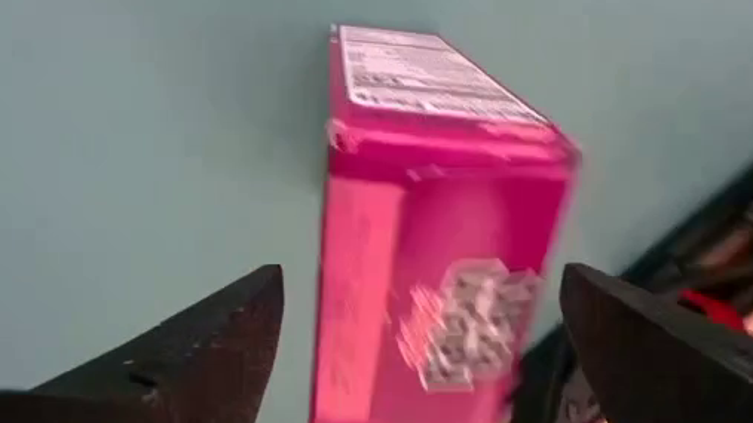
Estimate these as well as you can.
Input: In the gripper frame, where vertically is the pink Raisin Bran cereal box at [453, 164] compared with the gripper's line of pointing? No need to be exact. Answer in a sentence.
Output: In the gripper's frame, the pink Raisin Bran cereal box sits relative to its pointing line, up or down, at 36 millimetres up.
